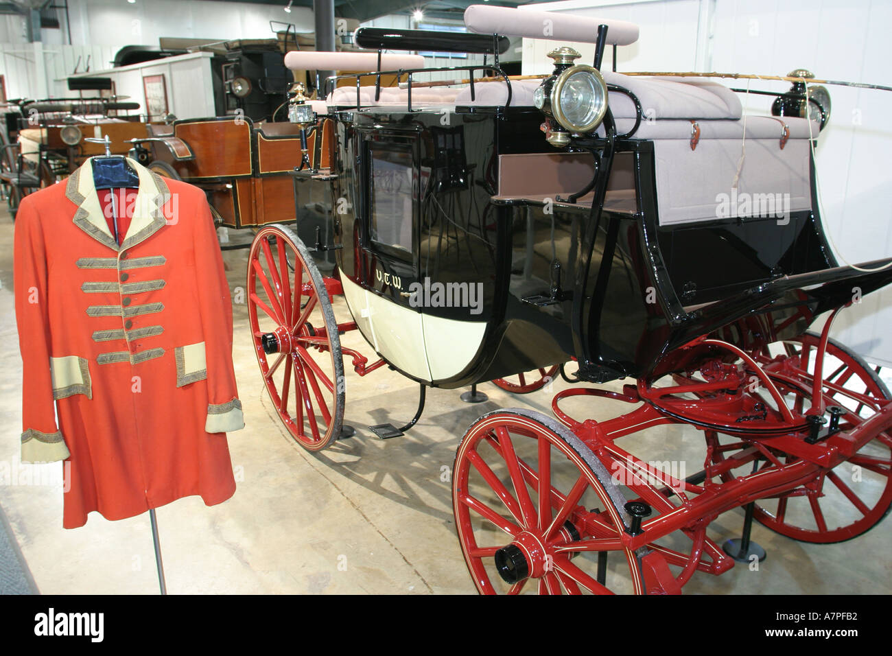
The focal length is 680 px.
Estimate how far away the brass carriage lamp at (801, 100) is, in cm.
237.1
